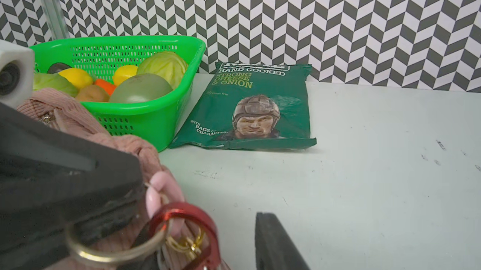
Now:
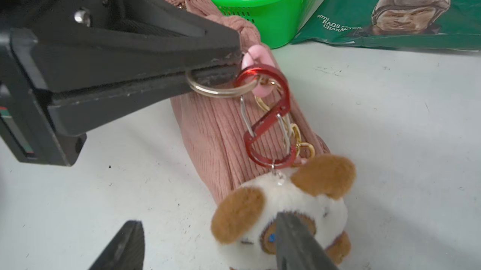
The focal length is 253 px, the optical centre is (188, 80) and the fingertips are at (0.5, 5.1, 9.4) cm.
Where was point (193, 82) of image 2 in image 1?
[76, 245]
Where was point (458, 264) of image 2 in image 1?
out of view
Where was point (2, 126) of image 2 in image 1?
out of view
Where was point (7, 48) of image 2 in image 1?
out of view
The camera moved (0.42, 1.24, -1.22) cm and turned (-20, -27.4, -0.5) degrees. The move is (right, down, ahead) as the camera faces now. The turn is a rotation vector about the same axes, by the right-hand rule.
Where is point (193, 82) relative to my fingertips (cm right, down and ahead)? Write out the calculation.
Same point in image 1: (76, 245)
Lens distortion: small, but non-square pixels can throw off triangulation
Estimated depth ≈ 11.3 cm
Right of the camera = (x − centre x) × depth ÷ focal length = (193 − 188) × 11.3 ÷ 253 = 0.2 cm
Down from the camera = (y − centre y) × depth ÷ focal length = (82 − 80) × 11.3 ÷ 253 = 0.1 cm
From the fingertips = (right, down, depth) − fingertips = (0.2, 0.1, 11.3) − (0.5, 5.1, 9.4) = (-0.3, -5.0, 1.9) cm
Would closing now pinch that exact spot? no
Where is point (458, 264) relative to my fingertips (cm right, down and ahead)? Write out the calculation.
Same point in image 1: out of view, so can't triangulate
Estimated depth ≈ 15.5 cm
Right of the camera ≈ 16.7 cm
Down from the camera ≈ 10.7 cm
From the fingertips = (right, down, depth) − fingertips = (16.7, 10.7, 15.5) − (0.5, 5.1, 9.4) = (16.2, 5.6, 6.1) cm
Would closing now pinch that exact spot? no
